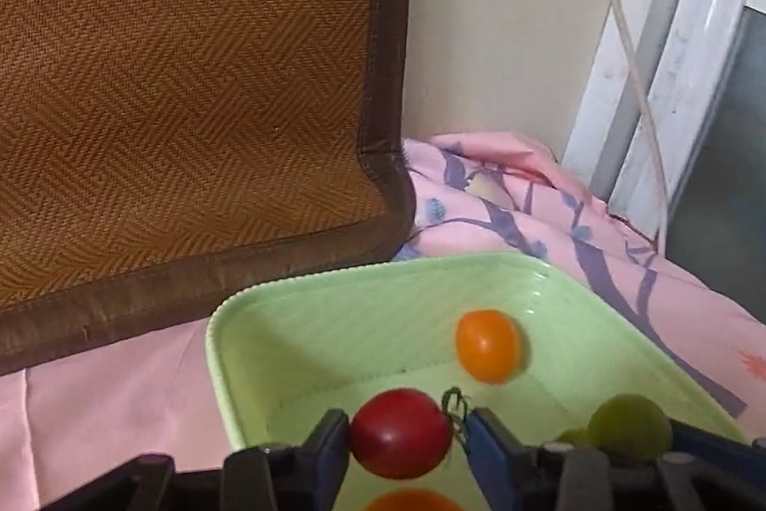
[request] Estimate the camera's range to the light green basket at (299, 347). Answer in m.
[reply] 0.225 metres
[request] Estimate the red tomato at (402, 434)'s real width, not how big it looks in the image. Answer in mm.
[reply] 25 millimetres
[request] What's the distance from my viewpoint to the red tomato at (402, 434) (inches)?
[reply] 5.3 inches
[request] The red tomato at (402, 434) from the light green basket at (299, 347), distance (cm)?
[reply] 10.2 centimetres
